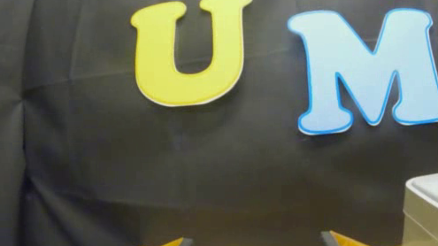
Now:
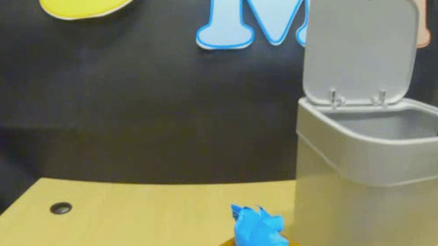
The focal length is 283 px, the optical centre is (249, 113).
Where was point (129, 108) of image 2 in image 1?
[235, 188]
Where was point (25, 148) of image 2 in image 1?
[126, 221]
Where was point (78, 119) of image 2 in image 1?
[182, 198]
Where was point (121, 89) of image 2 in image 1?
[227, 171]
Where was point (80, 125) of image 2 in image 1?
[185, 203]
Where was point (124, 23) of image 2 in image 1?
[225, 109]
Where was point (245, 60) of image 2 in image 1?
[346, 142]
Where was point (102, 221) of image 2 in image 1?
out of view
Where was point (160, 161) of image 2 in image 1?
[264, 237]
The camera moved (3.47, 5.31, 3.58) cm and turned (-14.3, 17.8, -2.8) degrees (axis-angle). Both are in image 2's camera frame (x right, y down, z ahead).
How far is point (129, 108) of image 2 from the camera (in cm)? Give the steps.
Same point in image 1: (235, 188)
Lens distortion: too large to triangulate
Depth by eye ≈ 67.8 cm
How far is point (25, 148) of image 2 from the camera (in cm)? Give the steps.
Same point in image 1: (126, 221)
Lens distortion: too large to triangulate
Depth by eye ≈ 64.9 cm
